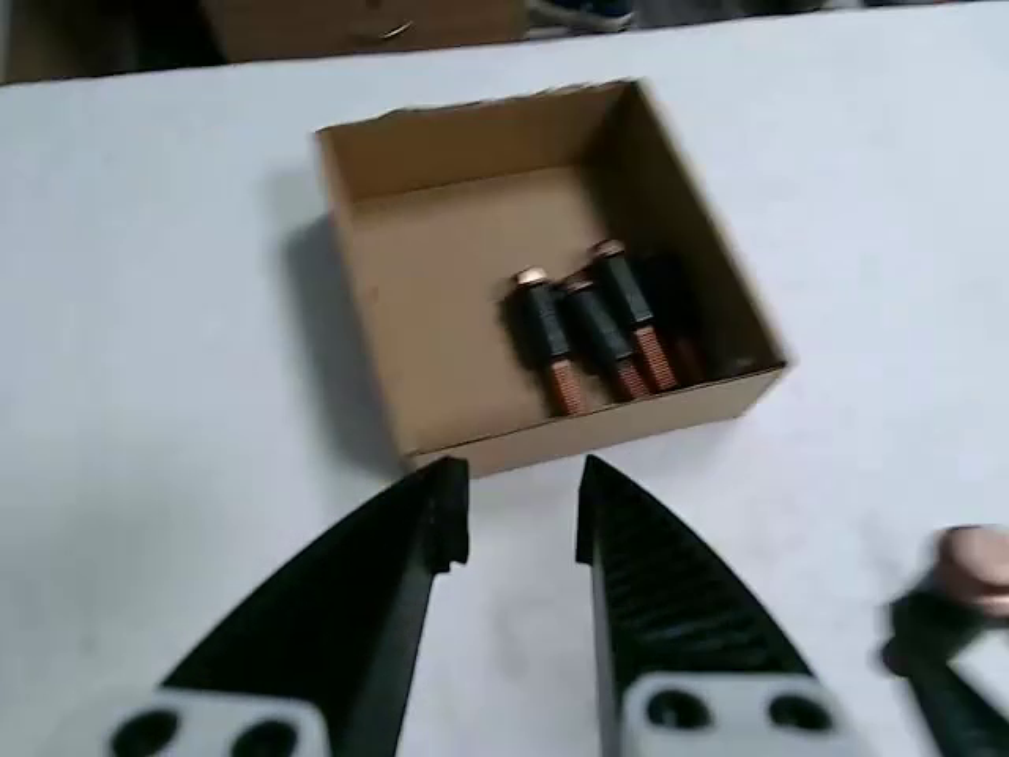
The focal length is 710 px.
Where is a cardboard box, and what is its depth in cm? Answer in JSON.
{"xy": [457, 197], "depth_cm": 36.2}
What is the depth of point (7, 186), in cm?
35.5
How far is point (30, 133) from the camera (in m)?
0.371
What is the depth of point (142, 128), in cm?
37.7
